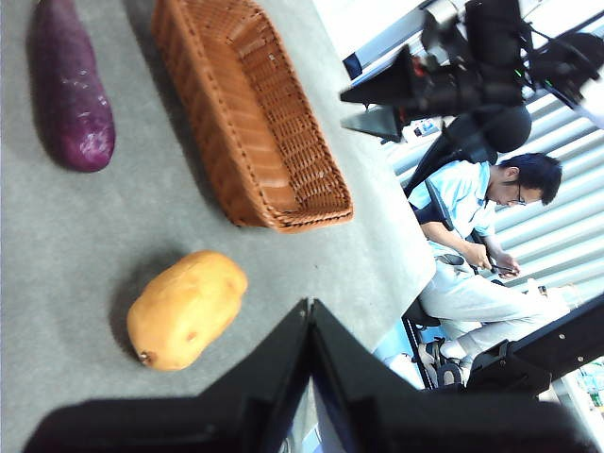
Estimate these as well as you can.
1. Right or left: which direction should I push the purple eggplant to widen its gap from the photo's centre line?
left
2. Taking x to grow rightward, would the offset dx = x_object - x_centre for the purple eggplant be positive or negative?
negative
